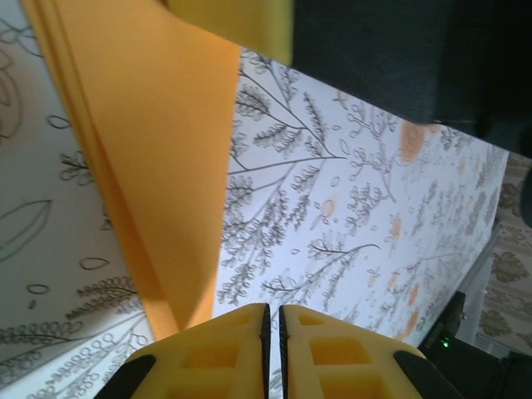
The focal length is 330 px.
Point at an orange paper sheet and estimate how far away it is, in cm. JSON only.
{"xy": [145, 81], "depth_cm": 8.4}
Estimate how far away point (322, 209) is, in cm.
15.8
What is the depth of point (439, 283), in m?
0.360
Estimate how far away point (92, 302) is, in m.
0.088
